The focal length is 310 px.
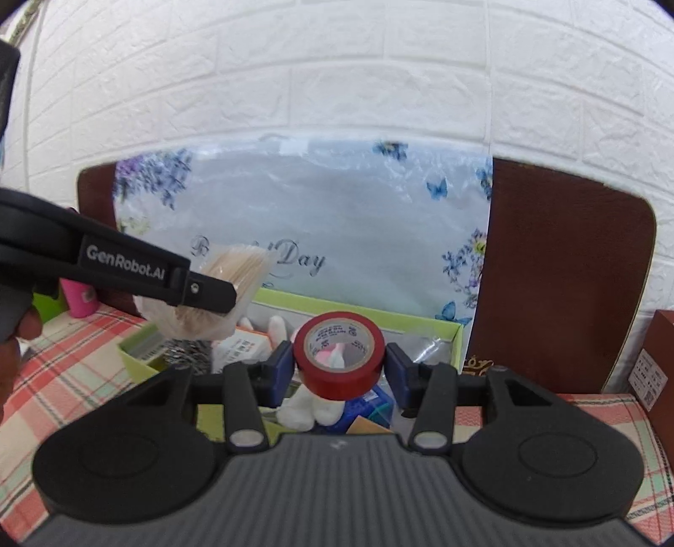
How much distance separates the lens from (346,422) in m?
0.19

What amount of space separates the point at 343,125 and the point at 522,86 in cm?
18.5

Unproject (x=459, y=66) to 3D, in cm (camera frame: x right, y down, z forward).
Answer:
(11.6, -19.4, 23.3)

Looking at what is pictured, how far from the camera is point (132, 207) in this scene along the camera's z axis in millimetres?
363

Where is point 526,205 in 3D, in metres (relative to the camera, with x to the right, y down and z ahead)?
(0.171, -0.060, 0.241)

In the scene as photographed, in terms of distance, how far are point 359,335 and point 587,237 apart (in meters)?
0.25

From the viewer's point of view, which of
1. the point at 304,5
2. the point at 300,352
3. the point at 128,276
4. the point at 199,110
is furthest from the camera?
the point at 199,110

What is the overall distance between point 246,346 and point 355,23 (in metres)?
0.34

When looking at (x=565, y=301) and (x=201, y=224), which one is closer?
(x=565, y=301)

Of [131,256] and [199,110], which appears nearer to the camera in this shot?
[131,256]

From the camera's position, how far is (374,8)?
0.23m

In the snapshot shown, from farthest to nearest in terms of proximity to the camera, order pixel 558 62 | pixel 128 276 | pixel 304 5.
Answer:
pixel 304 5 > pixel 558 62 > pixel 128 276

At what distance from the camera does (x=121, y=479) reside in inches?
1.42

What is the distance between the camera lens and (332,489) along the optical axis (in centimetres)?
4.3

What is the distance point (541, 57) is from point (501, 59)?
47 mm

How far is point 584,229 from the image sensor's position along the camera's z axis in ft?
0.75

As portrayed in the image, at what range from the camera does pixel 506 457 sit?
0.05m

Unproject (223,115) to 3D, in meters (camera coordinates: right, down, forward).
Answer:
(-0.132, -0.181, 0.313)

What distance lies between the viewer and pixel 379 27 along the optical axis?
0.779 ft

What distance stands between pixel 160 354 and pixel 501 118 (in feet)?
1.28

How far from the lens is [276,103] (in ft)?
0.96

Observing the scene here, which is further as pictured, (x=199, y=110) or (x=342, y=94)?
(x=199, y=110)

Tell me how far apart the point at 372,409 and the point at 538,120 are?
29.9 cm
